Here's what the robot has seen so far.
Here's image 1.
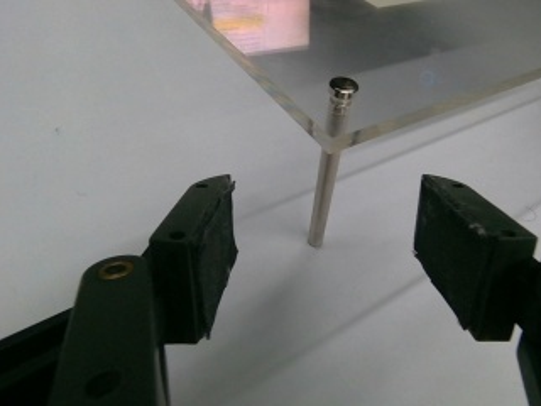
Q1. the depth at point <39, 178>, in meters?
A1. 0.145 meters

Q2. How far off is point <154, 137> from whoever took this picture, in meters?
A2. 0.164 meters

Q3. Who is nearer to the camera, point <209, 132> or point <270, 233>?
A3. point <270, 233>

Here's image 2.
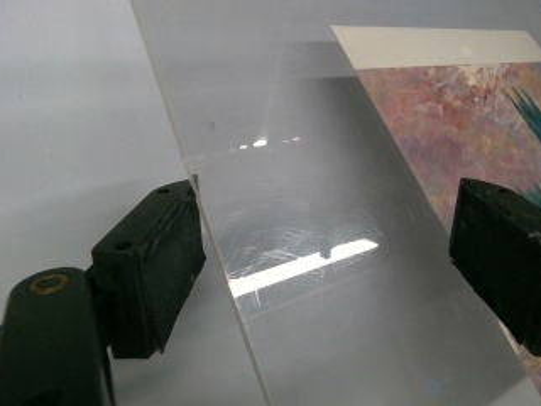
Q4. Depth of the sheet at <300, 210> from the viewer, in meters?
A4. 0.137 meters

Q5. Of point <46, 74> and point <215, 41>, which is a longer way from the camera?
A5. point <215, 41>

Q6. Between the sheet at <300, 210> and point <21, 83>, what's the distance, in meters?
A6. 0.097 meters

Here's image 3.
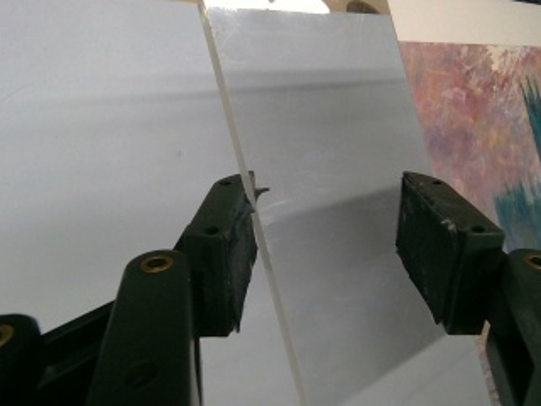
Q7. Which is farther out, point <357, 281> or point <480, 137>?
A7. point <480, 137>

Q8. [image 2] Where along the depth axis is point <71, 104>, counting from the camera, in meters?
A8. 0.122 meters

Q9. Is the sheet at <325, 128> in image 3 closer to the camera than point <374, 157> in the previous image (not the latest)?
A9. yes

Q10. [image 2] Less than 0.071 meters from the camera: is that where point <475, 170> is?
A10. no

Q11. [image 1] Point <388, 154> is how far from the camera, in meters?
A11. 0.179 meters

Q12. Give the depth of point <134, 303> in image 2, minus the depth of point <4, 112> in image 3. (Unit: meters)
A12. -0.108 meters

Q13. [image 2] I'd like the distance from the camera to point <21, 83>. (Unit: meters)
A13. 0.118 meters

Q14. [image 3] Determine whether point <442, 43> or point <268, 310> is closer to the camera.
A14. point <442, 43>

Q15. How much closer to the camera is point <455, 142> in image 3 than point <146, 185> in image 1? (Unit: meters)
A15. 0.027 meters

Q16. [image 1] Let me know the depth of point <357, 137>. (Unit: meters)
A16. 0.089 meters

